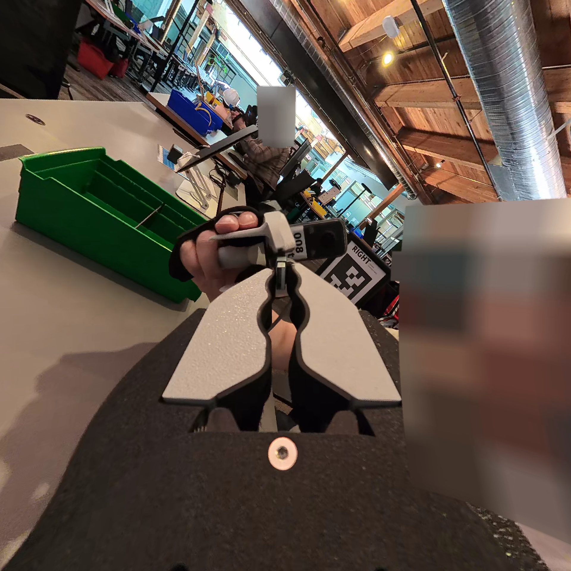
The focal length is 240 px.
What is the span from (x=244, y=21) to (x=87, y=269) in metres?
6.800

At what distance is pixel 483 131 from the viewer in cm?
372.0

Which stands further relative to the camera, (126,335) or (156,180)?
(156,180)

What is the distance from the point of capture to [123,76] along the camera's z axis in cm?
424.1

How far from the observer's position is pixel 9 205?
14.43 inches

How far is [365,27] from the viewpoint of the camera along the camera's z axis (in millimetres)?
3759

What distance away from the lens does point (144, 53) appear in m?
4.448

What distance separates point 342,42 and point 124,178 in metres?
5.820

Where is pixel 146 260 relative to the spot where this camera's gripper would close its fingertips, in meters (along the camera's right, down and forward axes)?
(-0.234, -0.033, 0.261)

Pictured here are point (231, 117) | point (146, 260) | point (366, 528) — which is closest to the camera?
point (366, 528)

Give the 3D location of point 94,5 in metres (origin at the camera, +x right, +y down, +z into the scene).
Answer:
(-2.065, -3.027, 2.592)

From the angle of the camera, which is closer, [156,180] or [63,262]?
[63,262]

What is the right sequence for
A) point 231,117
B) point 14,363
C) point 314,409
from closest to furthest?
point 314,409 < point 14,363 < point 231,117

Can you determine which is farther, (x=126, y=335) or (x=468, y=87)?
(x=468, y=87)

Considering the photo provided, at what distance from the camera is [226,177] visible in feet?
5.115

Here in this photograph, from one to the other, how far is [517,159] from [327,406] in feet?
12.007

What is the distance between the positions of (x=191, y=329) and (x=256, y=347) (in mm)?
25

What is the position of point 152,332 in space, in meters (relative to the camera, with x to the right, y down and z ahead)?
(-0.216, 0.076, 0.388)

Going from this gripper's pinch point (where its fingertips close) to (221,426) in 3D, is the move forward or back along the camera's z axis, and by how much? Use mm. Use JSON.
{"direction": "back", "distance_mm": 87}

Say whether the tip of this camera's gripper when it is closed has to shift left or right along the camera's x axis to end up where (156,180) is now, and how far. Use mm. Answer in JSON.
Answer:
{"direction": "left", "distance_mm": 460}

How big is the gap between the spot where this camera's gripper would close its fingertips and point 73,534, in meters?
0.120

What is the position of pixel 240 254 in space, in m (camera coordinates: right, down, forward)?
(-0.041, -0.028, 0.218)

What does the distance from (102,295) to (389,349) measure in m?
0.433

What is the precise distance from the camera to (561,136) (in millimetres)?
2739

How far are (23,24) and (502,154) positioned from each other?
148.35 inches

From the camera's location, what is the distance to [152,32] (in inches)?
184.91

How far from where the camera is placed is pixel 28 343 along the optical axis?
269 millimetres
